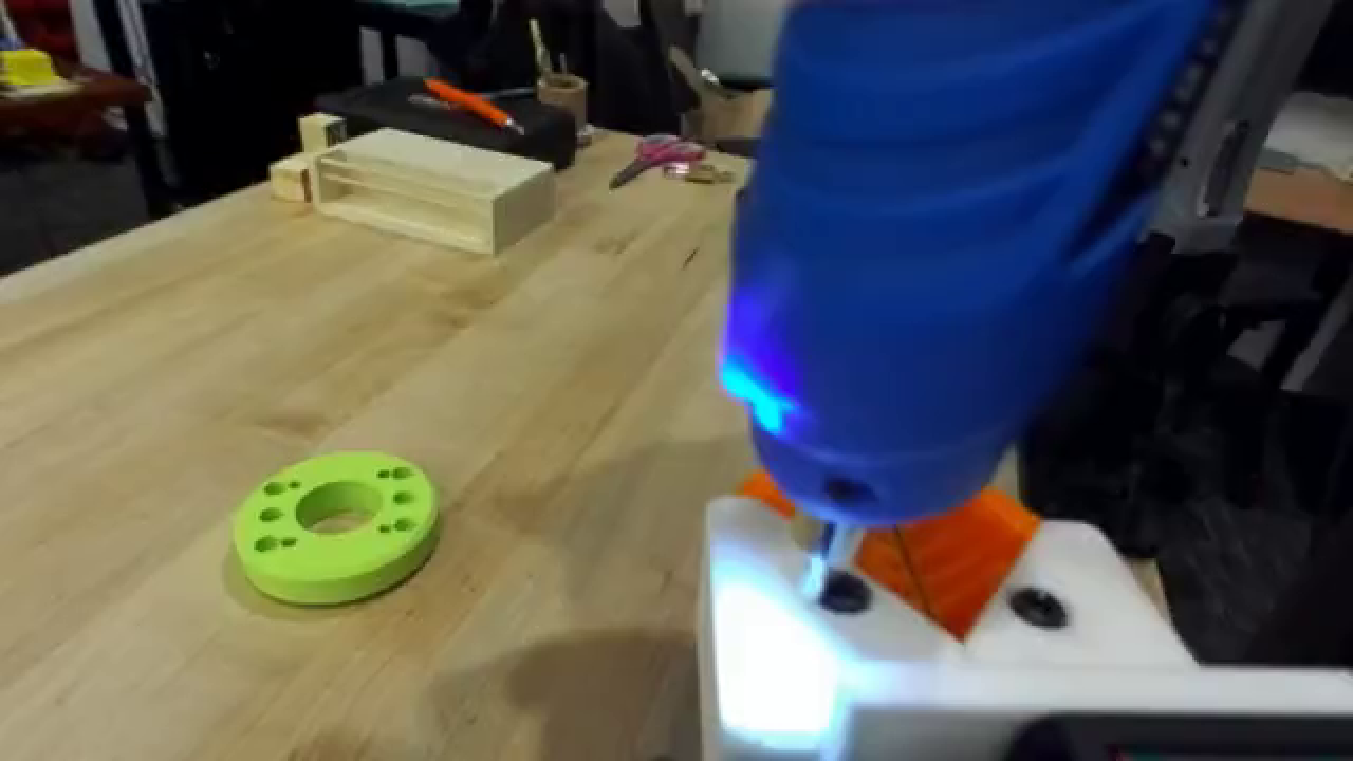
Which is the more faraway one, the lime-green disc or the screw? The lime-green disc
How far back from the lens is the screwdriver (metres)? 0.075 m
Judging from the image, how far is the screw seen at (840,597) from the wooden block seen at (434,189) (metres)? 0.626 m
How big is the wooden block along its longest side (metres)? 0.218 m
